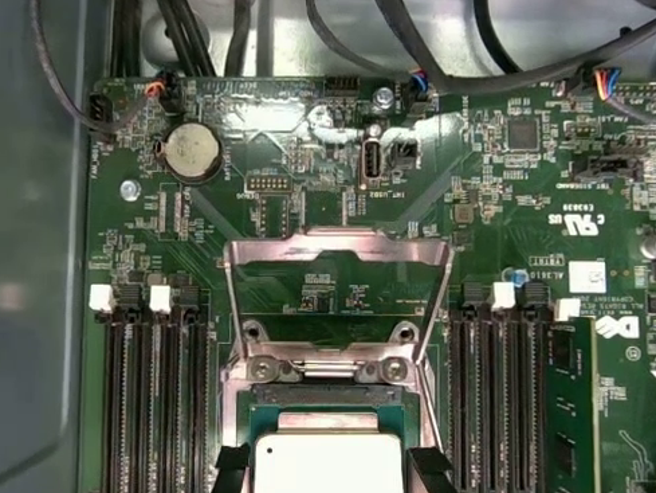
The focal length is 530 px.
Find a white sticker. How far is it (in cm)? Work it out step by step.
Location: (586, 276)
Edges: (569, 277), (605, 277)
Size in pixels = 605 - 569 = 36 px
Physical size ≈ 1.3 cm
Depth = focal length · physical size / size in pixels = 530 · 1.3 / 36 = 19.1 cm
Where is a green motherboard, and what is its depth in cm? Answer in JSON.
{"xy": [578, 392], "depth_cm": 16.4}
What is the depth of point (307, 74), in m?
0.214
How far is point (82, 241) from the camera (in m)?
0.197
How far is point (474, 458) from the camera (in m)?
0.186
